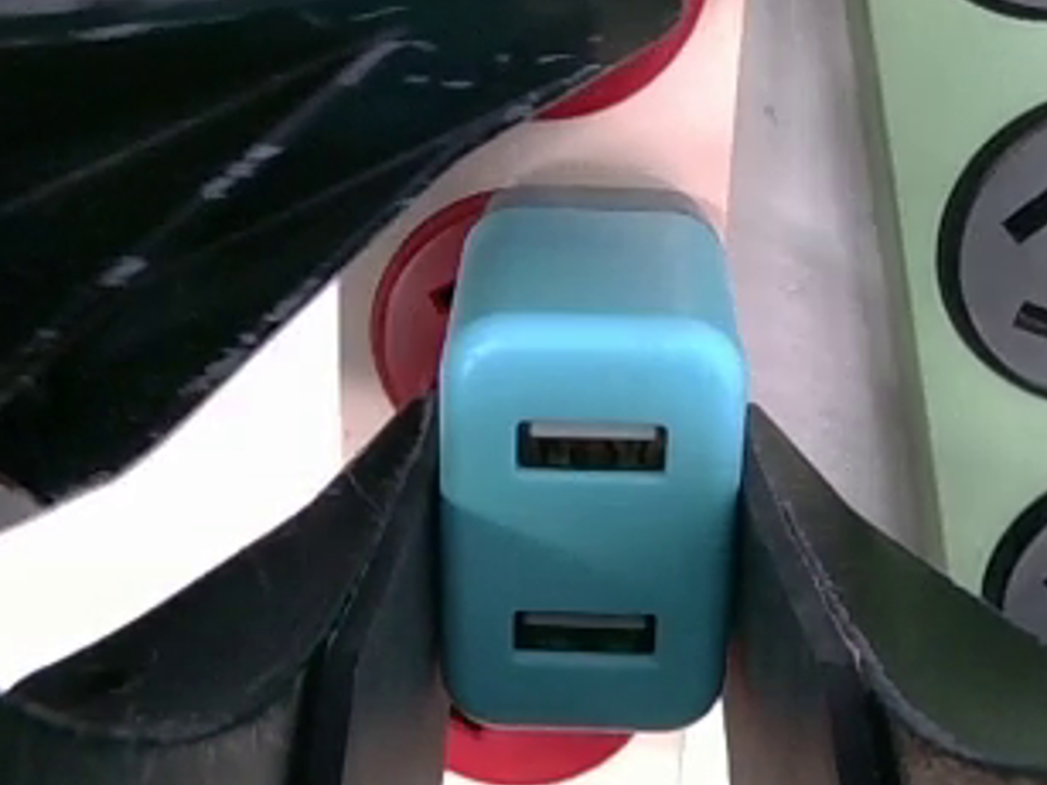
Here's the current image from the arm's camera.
What's the camera depth reading for the teal plug at x=591, y=390? 11.5 centimetres
Could a parallel gripper set to 1 centimetre close around the teal plug at x=591, y=390? no
What length does the teal plug at x=591, y=390 have? 5.4 centimetres
